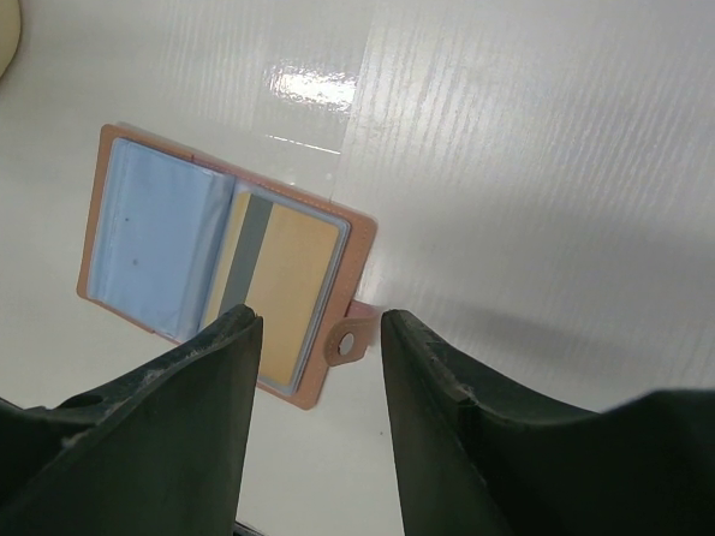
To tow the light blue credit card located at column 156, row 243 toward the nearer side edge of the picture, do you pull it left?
Yes
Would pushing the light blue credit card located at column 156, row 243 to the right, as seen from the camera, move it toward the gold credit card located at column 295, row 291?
Yes
